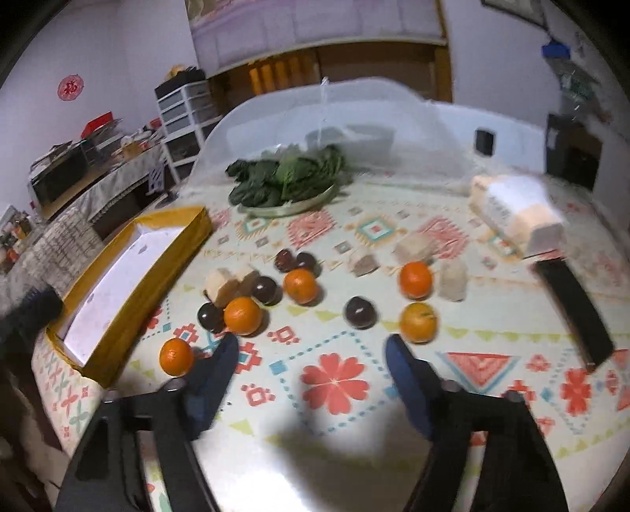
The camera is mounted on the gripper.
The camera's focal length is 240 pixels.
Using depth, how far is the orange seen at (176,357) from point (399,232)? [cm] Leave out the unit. 28.9
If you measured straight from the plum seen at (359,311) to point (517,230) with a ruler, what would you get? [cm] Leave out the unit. 23.5
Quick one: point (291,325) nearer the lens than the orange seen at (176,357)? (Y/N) N
